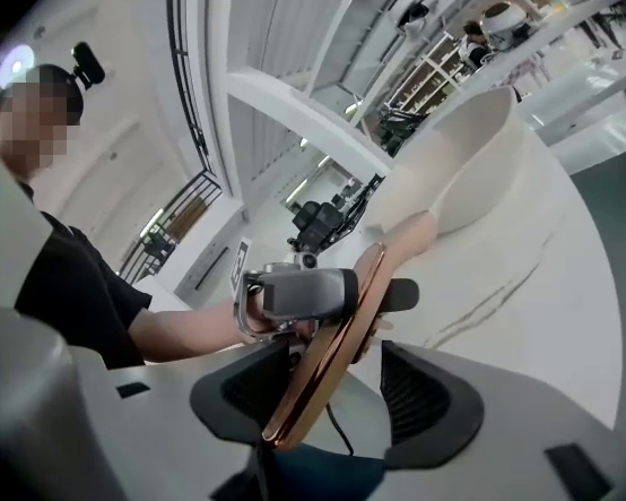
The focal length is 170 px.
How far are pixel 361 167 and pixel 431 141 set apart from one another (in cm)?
105.4

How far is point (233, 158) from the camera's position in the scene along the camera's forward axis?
82.57 inches

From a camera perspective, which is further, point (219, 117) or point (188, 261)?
point (188, 261)

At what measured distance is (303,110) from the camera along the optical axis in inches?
42.73

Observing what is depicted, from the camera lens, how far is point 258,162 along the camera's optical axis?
3.14m

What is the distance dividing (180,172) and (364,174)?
5195mm

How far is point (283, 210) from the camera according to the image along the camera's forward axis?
481.8cm

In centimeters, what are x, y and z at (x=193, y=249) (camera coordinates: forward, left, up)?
(285.2, 218.6, 3.7)

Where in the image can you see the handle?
[354,334]

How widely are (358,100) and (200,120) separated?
1751 millimetres

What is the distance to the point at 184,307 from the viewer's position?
145.5cm

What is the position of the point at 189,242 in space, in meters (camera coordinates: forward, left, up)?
(2.860, 2.296, 0.163)

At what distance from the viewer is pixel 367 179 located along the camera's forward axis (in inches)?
49.70

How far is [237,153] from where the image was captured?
2124 millimetres

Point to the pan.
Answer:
(477, 161)

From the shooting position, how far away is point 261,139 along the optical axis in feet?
8.79

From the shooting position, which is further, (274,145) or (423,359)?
(274,145)

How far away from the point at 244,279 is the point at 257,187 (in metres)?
4.08

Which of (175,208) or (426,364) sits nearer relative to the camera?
(426,364)
